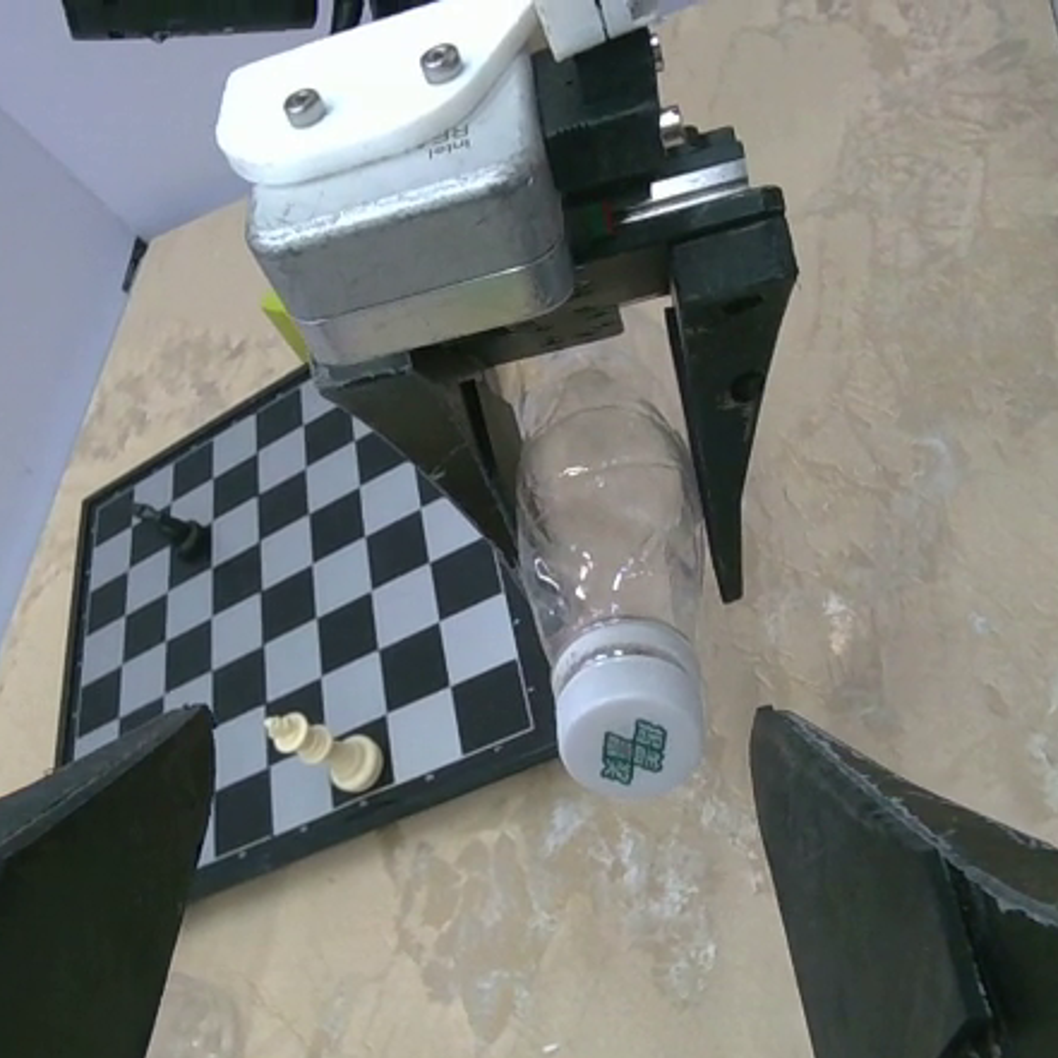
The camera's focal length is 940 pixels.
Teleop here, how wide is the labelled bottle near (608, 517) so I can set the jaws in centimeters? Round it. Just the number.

4

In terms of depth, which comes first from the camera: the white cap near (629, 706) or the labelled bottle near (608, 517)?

white cap

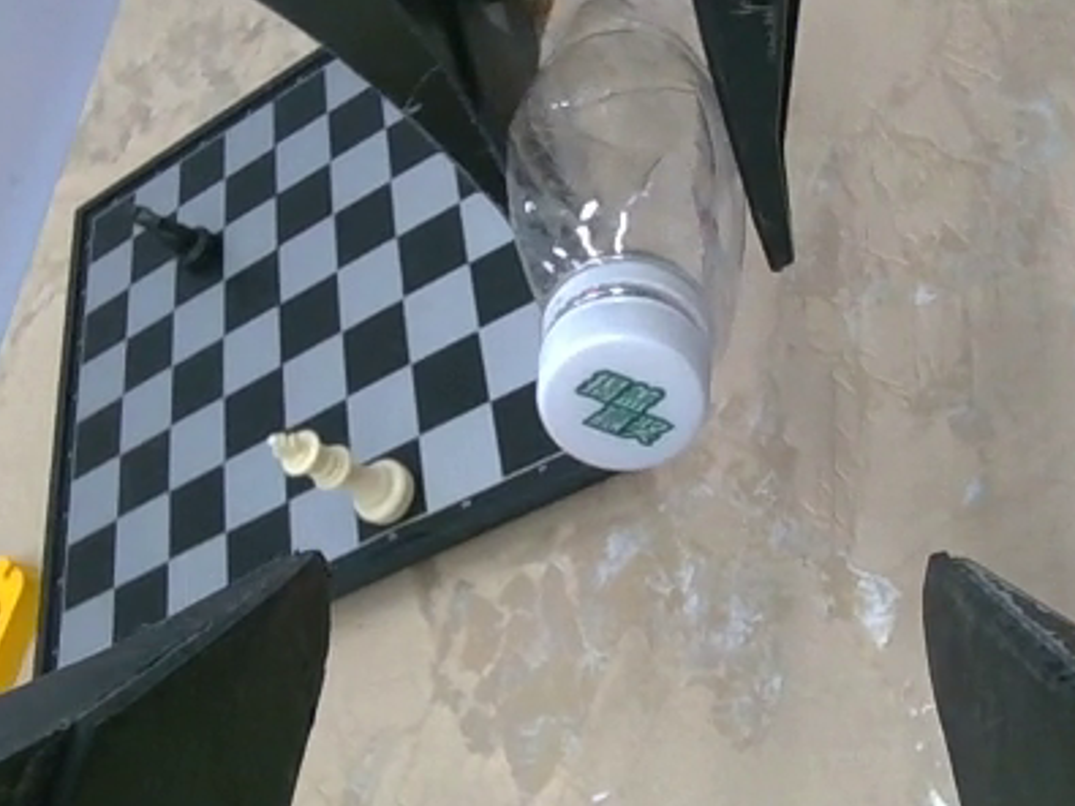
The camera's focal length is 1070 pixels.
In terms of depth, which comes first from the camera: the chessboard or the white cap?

white cap

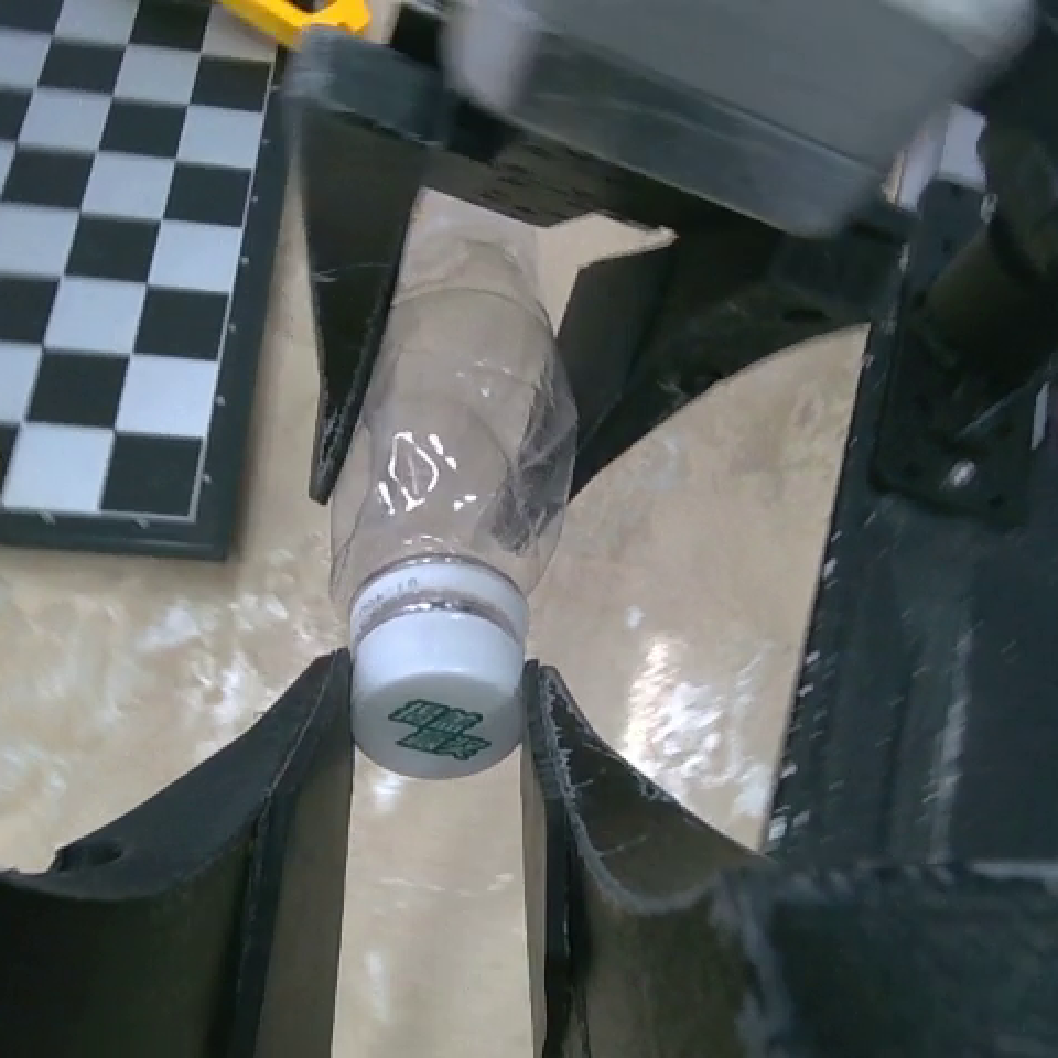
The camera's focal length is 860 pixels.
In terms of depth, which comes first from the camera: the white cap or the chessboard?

white cap

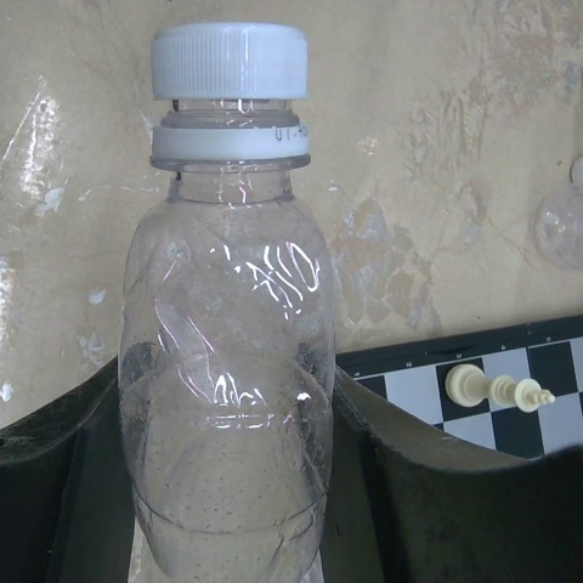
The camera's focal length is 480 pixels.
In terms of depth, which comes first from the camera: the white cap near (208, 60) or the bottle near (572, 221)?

white cap

